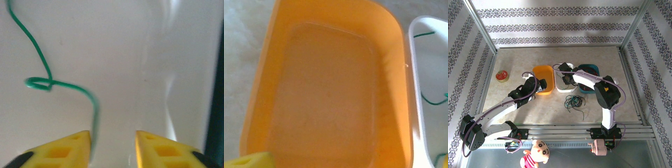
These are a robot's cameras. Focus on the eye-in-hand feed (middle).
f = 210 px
For alignment with the white tray at (x=415, y=92), would you move the gripper left or right?

right

Verify: TCP axis passes within 50 mm of the orange tray at (x=261, y=82). Return a boolean.

false

How far must you still advance to be level with the white tray at (x=415, y=92)? No need to be exact.

approximately 150 mm

Measured only along the gripper's pointing direction, how far away from the fingertips is the orange tray at (x=261, y=82)? No need to be exact.

approximately 98 mm

